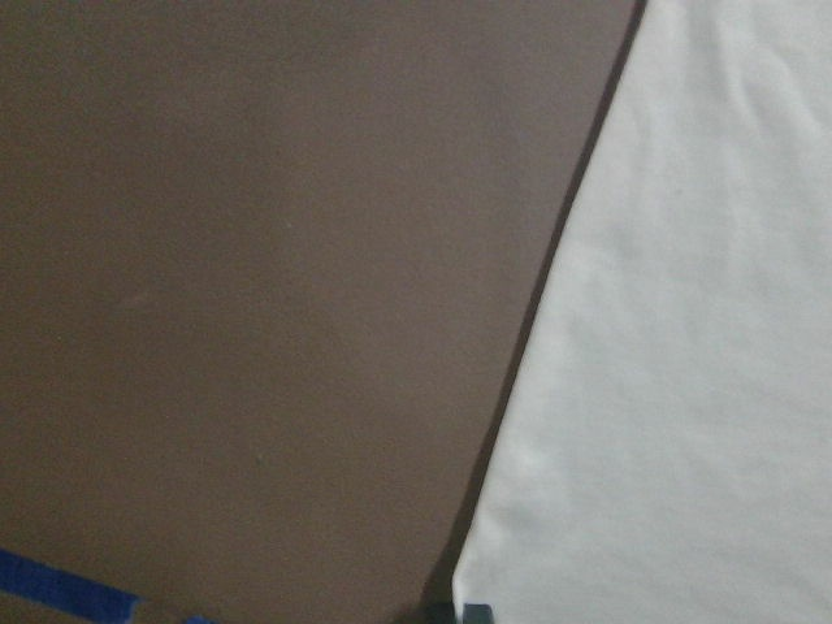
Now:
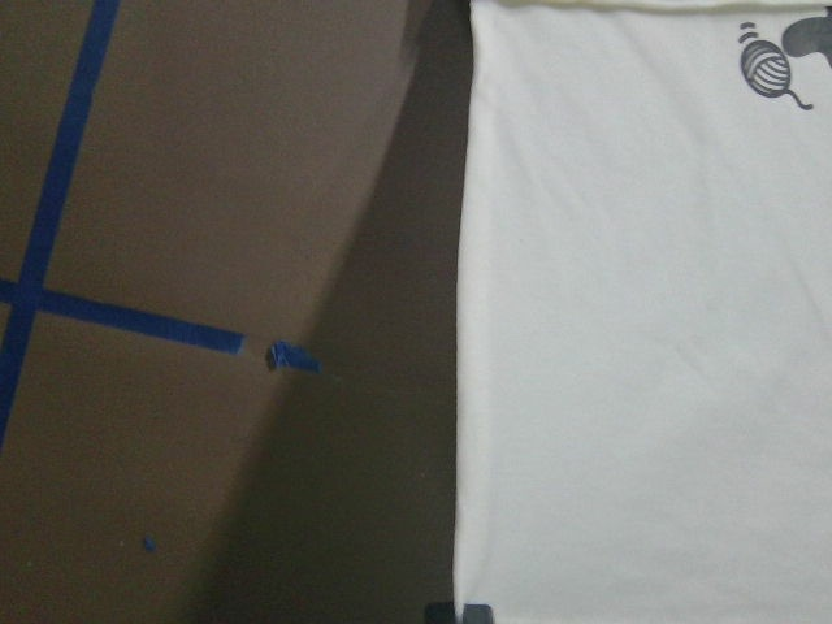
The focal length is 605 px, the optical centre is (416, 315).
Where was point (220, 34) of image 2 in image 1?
[150, 80]
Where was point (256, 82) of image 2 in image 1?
[202, 160]
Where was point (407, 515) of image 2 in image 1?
out of view
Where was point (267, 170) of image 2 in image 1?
[205, 309]
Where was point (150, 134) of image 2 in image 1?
[21, 240]
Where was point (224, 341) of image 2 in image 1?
[101, 604]
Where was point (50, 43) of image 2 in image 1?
out of view
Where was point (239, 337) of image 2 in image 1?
[127, 599]
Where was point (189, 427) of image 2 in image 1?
out of view
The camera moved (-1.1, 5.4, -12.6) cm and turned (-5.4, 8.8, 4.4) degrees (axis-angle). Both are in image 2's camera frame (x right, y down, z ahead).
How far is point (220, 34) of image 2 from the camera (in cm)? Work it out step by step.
In image 1: (150, 80)
Lens distortion: small
With the camera's turn undone = (150, 80) rotated by (5.4, -8.8, -4.4) degrees = (-8, 15)
Shift in x = -8 − 220 = -228 px
Pixels from centre = -8 − 416 = -424 px
Depth = (focal length × move right − pixels from centre × move ahead) ÷ shift = (605 × (-1.1) − (-424) × (-12.6)) ÷ (-228) = (-665.5 − 5342.4) ÷ (-228) = -6007.9 ÷ (-228) = 26.4 cm
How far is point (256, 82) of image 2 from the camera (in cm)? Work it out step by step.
In image 1: (202, 160)
Lens distortion: small
With the camera's turn undone = (202, 160) rotated by (5.4, -8.8, -4.4) degrees = (67, 106)
Shift in x = 67 − 256 = -189 px
Pixels from centre = 67 − 416 = -349 px
Depth = (focal length × move right − pixels from centre × move ahead) ÷ shift = (605 × (-1.1) − (-349) × (-12.6)) ÷ (-189) = (-665.5 − 4397.4) ÷ (-189) = -5062.9 ÷ (-189) = 26.8 cm
